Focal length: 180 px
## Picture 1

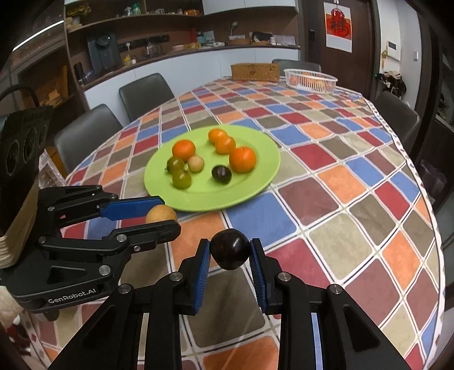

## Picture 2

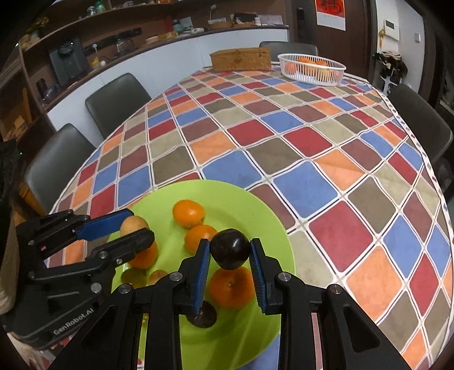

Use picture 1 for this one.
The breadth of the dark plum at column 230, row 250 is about 3 centimeters.
